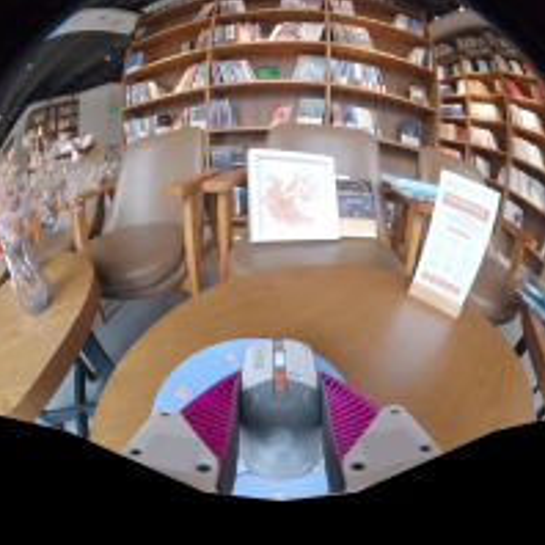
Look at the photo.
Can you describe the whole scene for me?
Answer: A gripper with magenta ridged fingers is at a grey computer mouse on a round light-blue mat, which lies on a wooden table. Brown padded chairs with wooden arms stand around the table, one of them holding a white-framed floral picture. Tall wooden shelves full of books fill the background, and a vase of dried flowers sits on another table to the left.
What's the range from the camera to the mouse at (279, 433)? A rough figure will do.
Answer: About 11 centimetres
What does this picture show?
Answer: It shows a gripper around a grey computer mouse on a wooden table in a room lined with bookshelves.
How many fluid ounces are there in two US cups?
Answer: 16 fluid ounces
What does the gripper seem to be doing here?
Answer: It seems to be picking up or placing a computer mouse on a round blue mat.
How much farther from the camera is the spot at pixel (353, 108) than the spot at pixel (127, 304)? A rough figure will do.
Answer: About 20 centimetres
